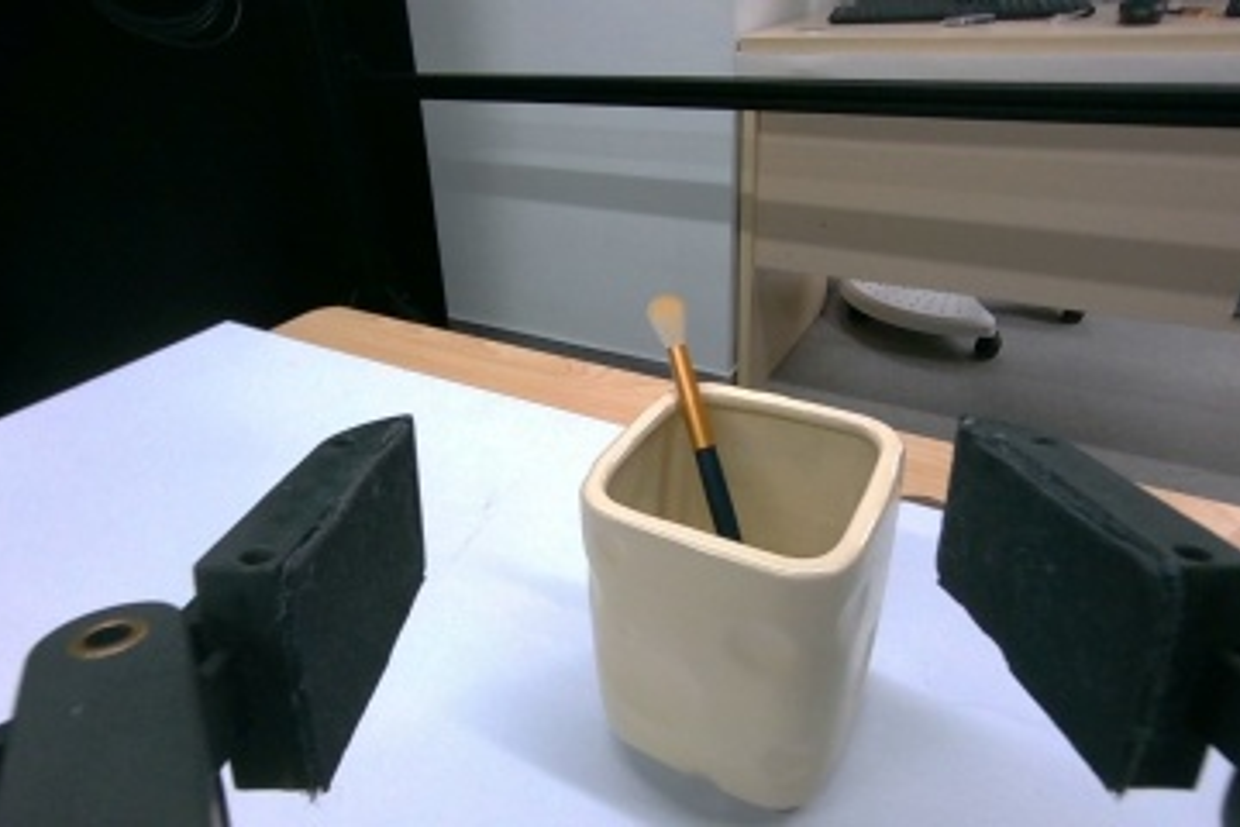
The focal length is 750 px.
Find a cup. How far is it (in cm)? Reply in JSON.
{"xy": [742, 639], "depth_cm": 19.6}
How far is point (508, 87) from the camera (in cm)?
122.1
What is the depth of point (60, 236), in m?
1.199
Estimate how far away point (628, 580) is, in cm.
20.9
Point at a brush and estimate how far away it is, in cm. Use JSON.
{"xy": [694, 425], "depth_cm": 24.8}
